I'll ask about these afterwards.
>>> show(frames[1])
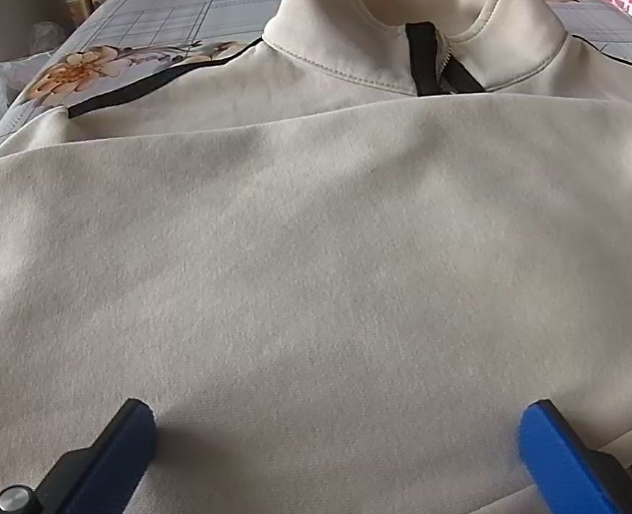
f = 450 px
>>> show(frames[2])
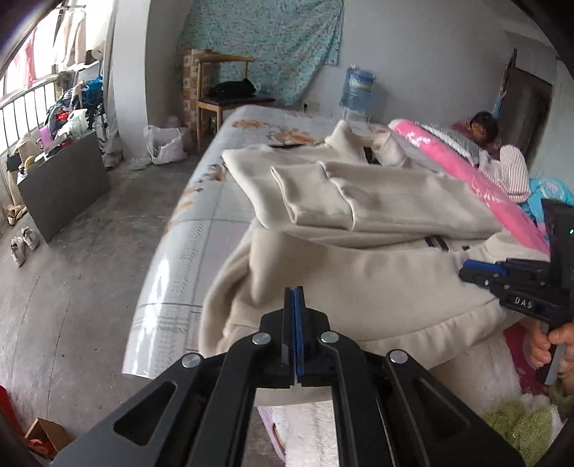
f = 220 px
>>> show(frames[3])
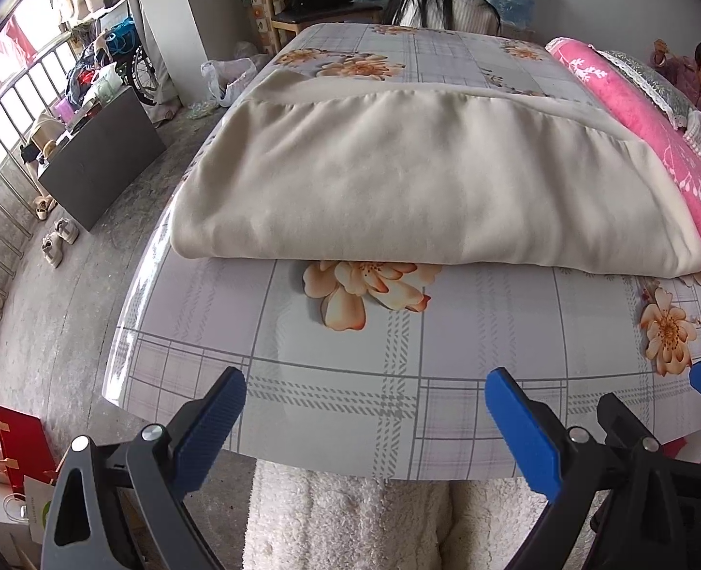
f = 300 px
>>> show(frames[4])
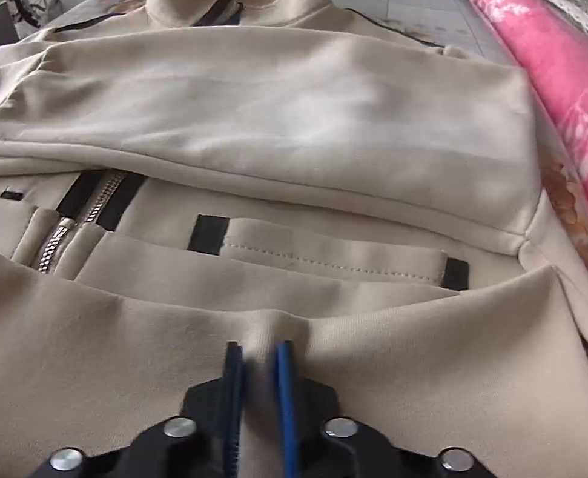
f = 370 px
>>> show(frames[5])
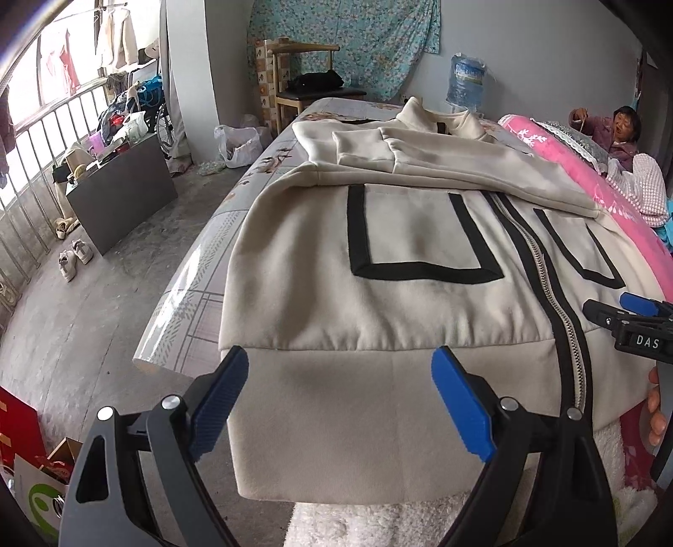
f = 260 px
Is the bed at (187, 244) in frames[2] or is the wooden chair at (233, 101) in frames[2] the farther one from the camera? The wooden chair, I'd say.
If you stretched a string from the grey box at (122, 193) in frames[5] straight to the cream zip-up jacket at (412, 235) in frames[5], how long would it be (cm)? Roughly 136.8cm.
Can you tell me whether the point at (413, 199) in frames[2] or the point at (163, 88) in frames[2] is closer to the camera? the point at (413, 199) in frames[2]
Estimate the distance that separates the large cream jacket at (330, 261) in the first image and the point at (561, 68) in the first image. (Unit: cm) The distance is about 19.9cm.
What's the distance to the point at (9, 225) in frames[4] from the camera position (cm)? It's roughly 15.1cm from the lens.
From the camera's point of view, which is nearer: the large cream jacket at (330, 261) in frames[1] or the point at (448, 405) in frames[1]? The point at (448, 405) in frames[1], I think.
